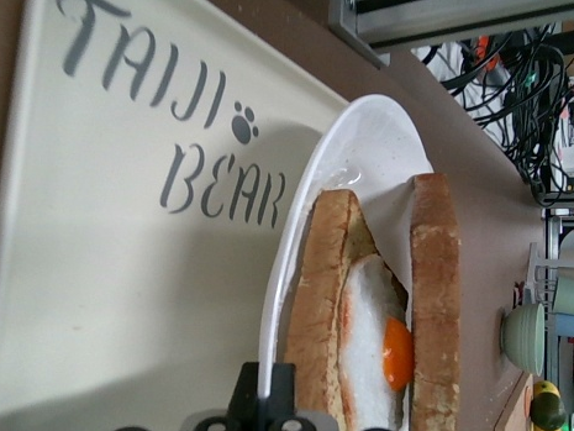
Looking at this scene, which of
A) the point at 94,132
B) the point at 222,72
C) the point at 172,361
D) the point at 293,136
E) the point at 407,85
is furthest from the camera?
the point at 407,85

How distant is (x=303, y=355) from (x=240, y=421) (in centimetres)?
6.0

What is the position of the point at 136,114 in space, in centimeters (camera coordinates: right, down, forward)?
(-5.6, -3.8, 17.8)

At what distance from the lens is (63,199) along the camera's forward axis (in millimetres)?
155

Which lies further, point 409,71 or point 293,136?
point 409,71

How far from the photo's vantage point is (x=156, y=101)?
0.186m

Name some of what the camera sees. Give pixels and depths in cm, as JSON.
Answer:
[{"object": "tray", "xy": [108, 316], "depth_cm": 16.8}]

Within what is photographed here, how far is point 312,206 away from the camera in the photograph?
8.87 inches

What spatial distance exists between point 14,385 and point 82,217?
0.177 ft

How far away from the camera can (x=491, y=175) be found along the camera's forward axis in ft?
2.411

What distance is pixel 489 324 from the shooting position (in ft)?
2.354

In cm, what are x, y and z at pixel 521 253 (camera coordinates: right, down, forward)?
(49.8, 8.1, 100.1)

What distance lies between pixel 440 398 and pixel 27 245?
0.548 ft

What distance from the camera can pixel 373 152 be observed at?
0.803 feet

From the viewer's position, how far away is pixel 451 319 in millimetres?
204

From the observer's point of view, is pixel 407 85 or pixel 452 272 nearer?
pixel 452 272

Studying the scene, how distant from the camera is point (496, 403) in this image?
0.756 metres

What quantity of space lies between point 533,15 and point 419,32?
67 mm
